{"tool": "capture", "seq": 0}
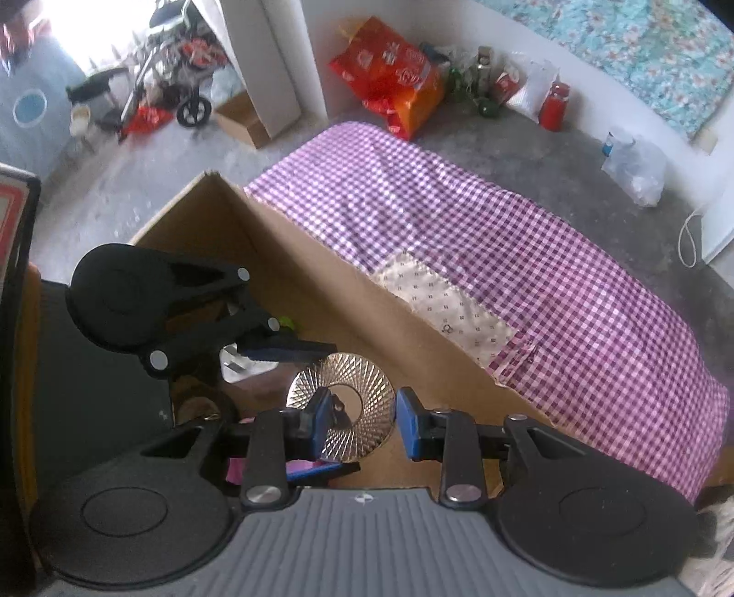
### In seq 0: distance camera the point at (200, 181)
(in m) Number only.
0.220

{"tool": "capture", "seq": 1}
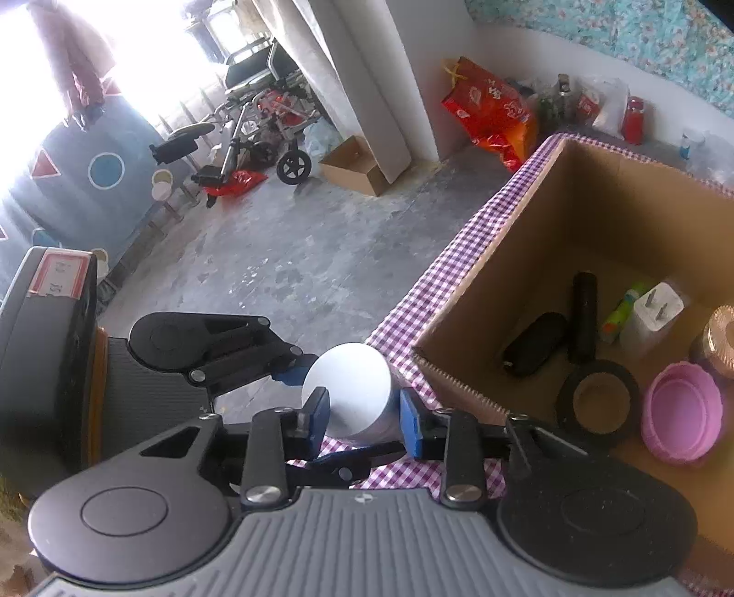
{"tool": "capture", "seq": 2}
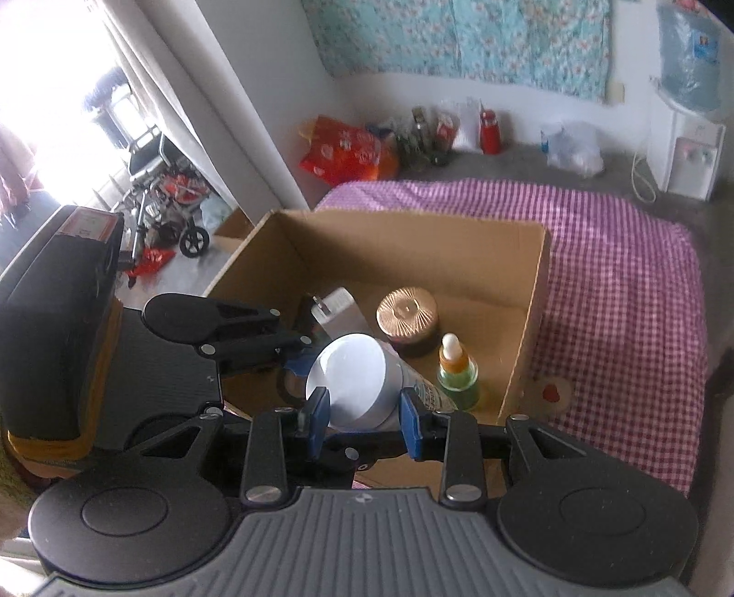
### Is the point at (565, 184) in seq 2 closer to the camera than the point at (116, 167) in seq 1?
yes

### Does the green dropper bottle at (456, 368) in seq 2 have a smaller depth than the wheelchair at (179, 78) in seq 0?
yes

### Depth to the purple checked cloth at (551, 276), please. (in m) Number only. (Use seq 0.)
0.254

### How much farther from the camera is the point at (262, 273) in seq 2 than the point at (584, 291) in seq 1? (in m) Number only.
0.141

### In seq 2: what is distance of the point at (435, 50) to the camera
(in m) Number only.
1.015

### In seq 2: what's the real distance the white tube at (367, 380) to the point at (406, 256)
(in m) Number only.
0.216

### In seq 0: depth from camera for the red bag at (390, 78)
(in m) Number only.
0.845

